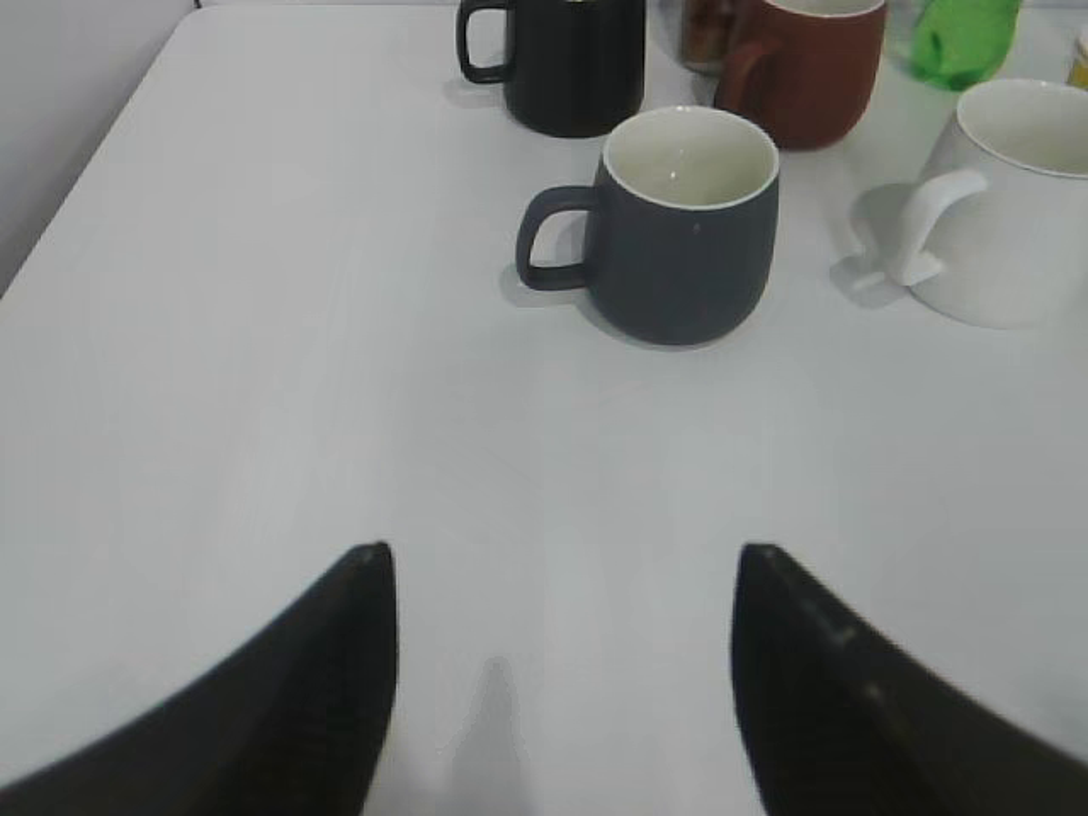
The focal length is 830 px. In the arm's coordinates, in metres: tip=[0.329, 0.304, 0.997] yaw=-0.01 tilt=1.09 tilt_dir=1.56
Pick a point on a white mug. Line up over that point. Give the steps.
White mug: pixel (1014, 204)
Going straight down, the gripper lands: below the picture
Offset right in the picture ≈ 0.199 m
Offset up in the picture ≈ 0.247 m
Picture right, in the arm's axes = (cos(yaw), sin(yaw)) = (cos(-0.01), sin(-0.01)) = (1.000, -0.010)
Picture up, in the arm's axes = (-sin(yaw), cos(yaw)) = (0.010, 1.000)
Move = offset right × picture right + offset up × picture up = 0.199 × (1.000, -0.010) + 0.247 × (0.010, 1.000) = (0.201, 0.245) m
Goal = tip + move = (0.329, 0.304) + (0.201, 0.245) = (0.530, 0.549) m
Length of the move = √(0.201² + 0.245²) = 0.317 m
Lined up to begin with (within 0.02 m)? 0.317 ≥ 0.02, so no
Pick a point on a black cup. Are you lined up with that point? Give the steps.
Black cup: pixel (680, 228)
Going straight down, the gripper lands: below the picture
Offset right in the picture ≈ 0.053 m
Offset up in the picture ≈ 0.227 m
Picture right, in the arm's axes = (cos(yaw), sin(yaw)) = (cos(-0.01), sin(-0.01)) = (1.000, -0.010)
Picture up, in the arm's axes = (-sin(yaw), cos(yaw)) = (0.010, 1.000)
Move = offset right × picture right + offset up × picture up = 0.053 × (1.000, -0.010) + 0.227 × (0.010, 1.000) = (0.055, 0.226) m
Goal = tip + move = (0.329, 0.304) + (0.055, 0.226) = (0.384, 0.530) m
Length of the move = √(0.055² + 0.226²) = 0.233 m
Lined up (within 0.02 m)? 0.233 ≥ 0.02, so no
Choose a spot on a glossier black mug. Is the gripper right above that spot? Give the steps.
Glossier black mug: pixel (561, 67)
Going straight down, the gripper lands: below the picture
Offset right in the picture ≈ 0.004 m
Offset up in the picture ≈ 0.407 m
Picture right, in the arm's axes = (cos(yaw), sin(yaw)) = (cos(-0.01), sin(-0.01)) = (1.000, -0.010)
Picture up, in the arm's axes = (-sin(yaw), cos(yaw)) = (0.010, 1.000)
Move = offset right × picture right + offset up × picture up = 0.004 × (1.000, -0.010) + 0.407 × (0.010, 1.000) = (0.008, 0.407) m
Goal = tip + move = (0.329, 0.304) + (0.008, 0.407) = (0.337, 0.711) m
Length of the move = √(0.008² + 0.407²) = 0.407 m
Lined up (within 0.02 m)? 0.407 ≥ 0.02, so no
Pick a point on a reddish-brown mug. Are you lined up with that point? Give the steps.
Reddish-brown mug: pixel (815, 70)
Going straight down, the gripper lands: below the picture
Offset right in the picture ≈ 0.144 m
Offset up in the picture ≈ 0.387 m
Picture right, in the arm's axes = (cos(yaw), sin(yaw)) = (cos(-0.01), sin(-0.01)) = (1.000, -0.010)
Picture up, in the arm's axes = (-sin(yaw), cos(yaw)) = (0.010, 1.000)
Move = offset right × picture right + offset up × picture up = 0.144 × (1.000, -0.010) + 0.387 × (0.010, 1.000) = (0.148, 0.386) m
Goal = tip + move = (0.329, 0.304) + (0.148, 0.386) = (0.477, 0.690) m
Length of the move = √(0.148² + 0.386²) = 0.413 m
Lined up (within 0.02 m)? 0.413 ≥ 0.02, so no
